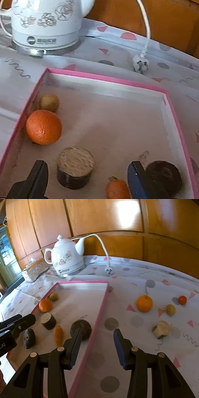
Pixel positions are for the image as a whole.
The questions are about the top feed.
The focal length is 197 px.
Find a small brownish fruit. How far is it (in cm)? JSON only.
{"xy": [49, 103], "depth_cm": 23.8}
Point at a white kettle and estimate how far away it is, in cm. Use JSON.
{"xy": [45, 11], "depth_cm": 31.1}
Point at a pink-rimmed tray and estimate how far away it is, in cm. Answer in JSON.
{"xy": [147, 119], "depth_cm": 27.2}
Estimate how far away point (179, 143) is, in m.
0.220
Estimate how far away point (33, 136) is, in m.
0.189
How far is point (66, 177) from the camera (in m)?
0.168
